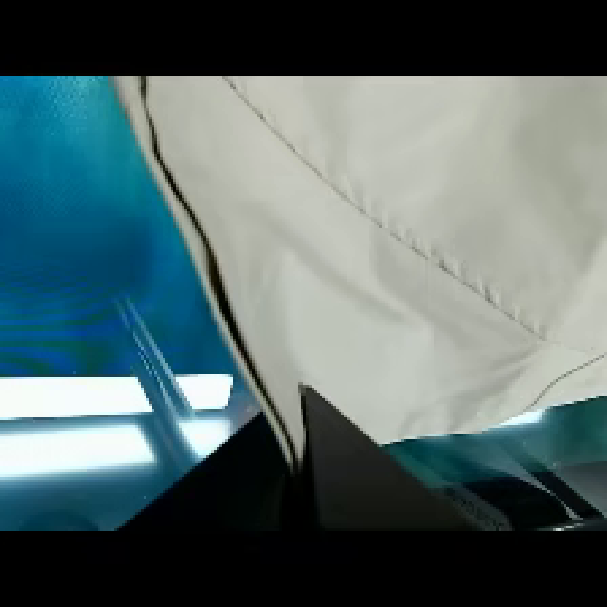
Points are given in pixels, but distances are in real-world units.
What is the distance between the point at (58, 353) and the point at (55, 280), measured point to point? About 21 mm.
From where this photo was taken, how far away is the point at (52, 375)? About 171 mm.
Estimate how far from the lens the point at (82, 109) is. About 142 mm.
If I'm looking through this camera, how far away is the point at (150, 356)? About 181 mm.
